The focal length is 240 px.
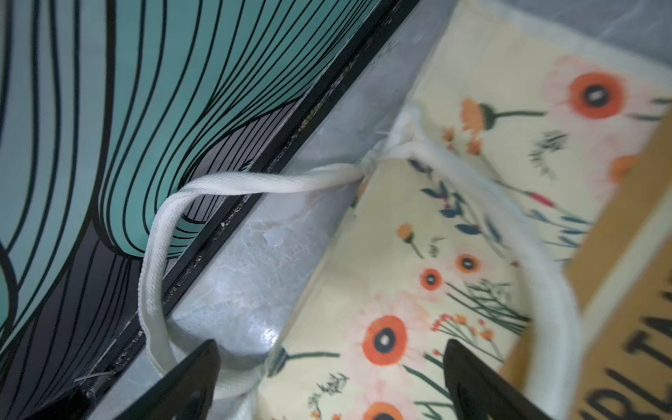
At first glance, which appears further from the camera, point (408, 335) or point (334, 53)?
point (334, 53)

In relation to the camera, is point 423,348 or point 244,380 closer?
point 423,348

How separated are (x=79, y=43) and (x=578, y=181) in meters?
0.257

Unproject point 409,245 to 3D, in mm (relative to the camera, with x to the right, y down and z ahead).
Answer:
(50, 18, 150)

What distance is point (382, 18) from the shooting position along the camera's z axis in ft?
0.702

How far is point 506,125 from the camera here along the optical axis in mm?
147

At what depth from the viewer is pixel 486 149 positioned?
0.148 metres

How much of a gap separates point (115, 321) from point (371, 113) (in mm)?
312

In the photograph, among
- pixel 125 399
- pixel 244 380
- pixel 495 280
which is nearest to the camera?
pixel 495 280

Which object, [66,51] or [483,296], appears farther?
[483,296]

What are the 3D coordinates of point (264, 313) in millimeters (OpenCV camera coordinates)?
(-53, 73, 188)

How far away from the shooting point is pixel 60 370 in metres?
0.221

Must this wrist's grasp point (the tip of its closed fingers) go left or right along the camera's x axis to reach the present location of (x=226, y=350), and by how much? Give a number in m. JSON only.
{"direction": "left", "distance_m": 0.084}

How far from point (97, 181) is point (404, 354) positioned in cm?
20.8

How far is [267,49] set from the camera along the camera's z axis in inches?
6.72

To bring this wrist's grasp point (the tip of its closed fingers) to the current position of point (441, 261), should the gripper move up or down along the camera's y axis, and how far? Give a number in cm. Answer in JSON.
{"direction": "up", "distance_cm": 2.4}

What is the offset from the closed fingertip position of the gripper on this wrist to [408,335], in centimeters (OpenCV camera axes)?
(4.9, 2.0, 5.3)

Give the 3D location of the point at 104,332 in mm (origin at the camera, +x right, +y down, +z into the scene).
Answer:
(-229, 111, 237)

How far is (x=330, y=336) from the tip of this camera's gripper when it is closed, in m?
0.056

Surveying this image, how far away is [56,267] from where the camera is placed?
153 millimetres

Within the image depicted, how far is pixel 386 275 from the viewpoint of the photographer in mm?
149

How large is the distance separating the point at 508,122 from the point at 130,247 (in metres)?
0.290

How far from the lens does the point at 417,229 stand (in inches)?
5.89

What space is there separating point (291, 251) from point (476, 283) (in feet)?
0.425

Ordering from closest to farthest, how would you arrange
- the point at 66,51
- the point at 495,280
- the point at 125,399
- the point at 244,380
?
the point at 66,51 → the point at 495,280 → the point at 244,380 → the point at 125,399

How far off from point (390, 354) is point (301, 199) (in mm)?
118

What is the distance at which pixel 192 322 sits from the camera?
0.196m
